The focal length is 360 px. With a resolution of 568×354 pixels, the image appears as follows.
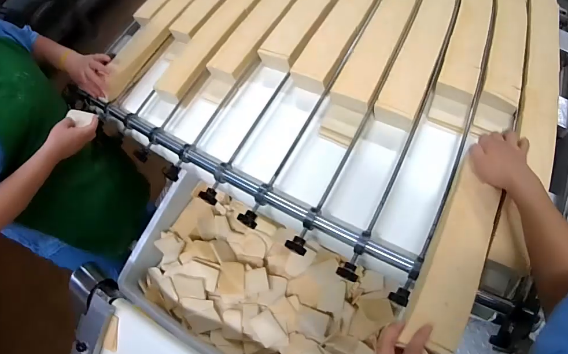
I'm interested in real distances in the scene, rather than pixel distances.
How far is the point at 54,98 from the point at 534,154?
3.458ft

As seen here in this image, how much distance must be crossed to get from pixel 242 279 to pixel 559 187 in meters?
0.70

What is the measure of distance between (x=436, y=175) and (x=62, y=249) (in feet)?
3.13

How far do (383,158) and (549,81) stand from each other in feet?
1.27

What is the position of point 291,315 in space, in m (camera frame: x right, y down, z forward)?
(0.015, 0.306, 0.739)

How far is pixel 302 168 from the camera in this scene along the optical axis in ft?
2.13

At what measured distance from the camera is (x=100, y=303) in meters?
0.66

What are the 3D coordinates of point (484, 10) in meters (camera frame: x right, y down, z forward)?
(0.450, -0.365, 0.639)

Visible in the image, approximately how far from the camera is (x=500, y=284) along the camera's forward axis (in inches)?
20.03

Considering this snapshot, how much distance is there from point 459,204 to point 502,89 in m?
0.26

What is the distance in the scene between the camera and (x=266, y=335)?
2.410 ft

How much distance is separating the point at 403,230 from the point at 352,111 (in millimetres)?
235

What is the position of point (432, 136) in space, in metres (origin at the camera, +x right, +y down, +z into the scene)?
(0.274, -0.072, 0.611)

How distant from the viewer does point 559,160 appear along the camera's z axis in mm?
571

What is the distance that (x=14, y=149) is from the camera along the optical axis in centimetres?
58.3

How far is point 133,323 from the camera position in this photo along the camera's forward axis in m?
0.64

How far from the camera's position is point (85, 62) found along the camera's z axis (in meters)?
0.75

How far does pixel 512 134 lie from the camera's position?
513 millimetres
